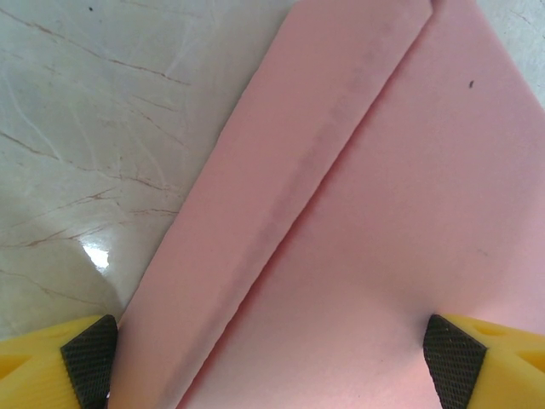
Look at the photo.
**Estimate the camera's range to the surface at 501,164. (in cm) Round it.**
Roughly 9 cm.

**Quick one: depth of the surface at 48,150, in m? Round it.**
Approximately 0.07 m.

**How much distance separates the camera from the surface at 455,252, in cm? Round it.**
10 cm.

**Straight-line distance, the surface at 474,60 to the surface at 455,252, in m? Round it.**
It's about 0.05 m.

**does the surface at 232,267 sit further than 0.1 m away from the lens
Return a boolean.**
False

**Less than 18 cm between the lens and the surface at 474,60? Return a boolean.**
True

